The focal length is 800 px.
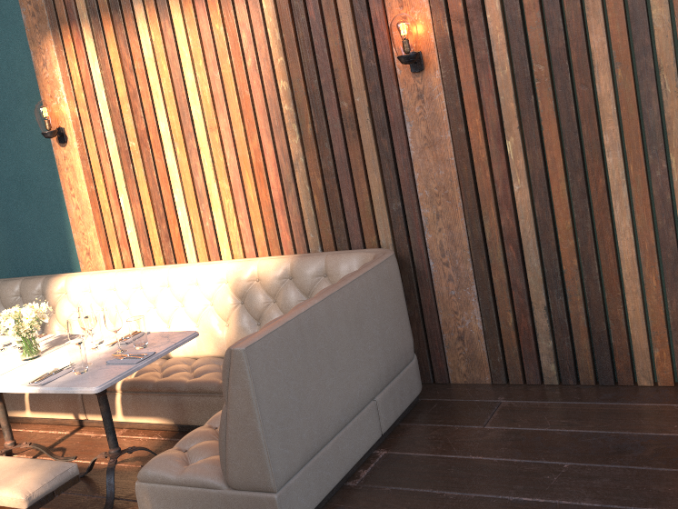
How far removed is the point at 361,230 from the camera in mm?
4754

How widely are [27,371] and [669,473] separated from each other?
302 cm

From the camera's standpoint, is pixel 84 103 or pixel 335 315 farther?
pixel 84 103

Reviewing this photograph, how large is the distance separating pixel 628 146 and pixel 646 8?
2.14 feet

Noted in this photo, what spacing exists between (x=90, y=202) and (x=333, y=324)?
2.71 m

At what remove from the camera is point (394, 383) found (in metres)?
4.24

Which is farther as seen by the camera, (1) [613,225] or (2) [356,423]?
(1) [613,225]

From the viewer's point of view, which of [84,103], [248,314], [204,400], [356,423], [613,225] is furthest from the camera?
[84,103]

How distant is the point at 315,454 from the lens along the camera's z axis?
3521 millimetres

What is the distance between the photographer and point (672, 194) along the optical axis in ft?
13.0

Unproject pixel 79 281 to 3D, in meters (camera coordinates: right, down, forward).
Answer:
(-1.83, 0.19, 5.64)

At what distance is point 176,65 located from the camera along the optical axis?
5.04m

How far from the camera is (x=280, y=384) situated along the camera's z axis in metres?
3.31

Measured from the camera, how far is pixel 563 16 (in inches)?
157

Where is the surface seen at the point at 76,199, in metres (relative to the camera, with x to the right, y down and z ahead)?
(-1.90, -0.40, 5.75)

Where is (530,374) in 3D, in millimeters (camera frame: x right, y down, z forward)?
(1047, 652, 4481)

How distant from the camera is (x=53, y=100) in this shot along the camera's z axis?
18.4 ft

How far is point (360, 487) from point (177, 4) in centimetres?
309

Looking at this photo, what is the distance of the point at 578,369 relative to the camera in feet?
14.3

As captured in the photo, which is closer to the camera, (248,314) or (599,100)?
(599,100)

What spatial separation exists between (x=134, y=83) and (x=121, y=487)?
258 centimetres

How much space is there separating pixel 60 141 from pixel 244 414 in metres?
3.29

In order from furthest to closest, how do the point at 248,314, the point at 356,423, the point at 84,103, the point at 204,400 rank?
the point at 84,103, the point at 248,314, the point at 204,400, the point at 356,423
